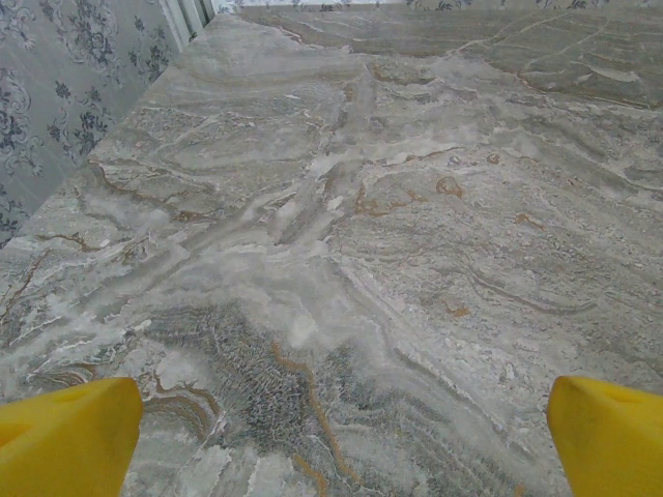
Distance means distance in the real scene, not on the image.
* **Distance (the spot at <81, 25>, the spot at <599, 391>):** 41.0 centimetres
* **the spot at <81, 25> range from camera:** 32.2 centimetres
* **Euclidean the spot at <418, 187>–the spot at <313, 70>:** 15.1 centimetres
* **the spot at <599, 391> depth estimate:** 7.9 centimetres
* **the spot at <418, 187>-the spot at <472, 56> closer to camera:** the spot at <418, 187>
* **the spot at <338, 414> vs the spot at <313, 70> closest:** the spot at <338, 414>
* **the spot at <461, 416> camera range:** 14.4 centimetres
